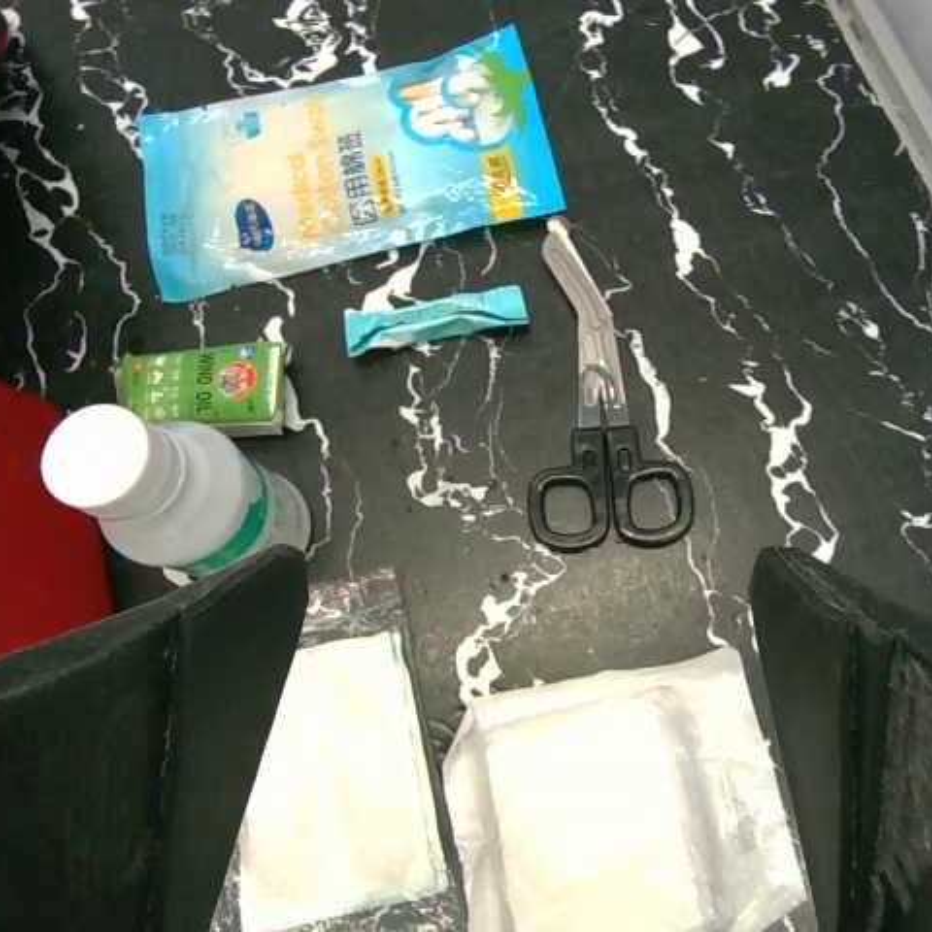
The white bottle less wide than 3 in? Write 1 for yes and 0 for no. 1
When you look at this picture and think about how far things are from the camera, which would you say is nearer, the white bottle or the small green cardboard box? The white bottle
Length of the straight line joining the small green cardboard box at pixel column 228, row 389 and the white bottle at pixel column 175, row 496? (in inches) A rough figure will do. 3 in
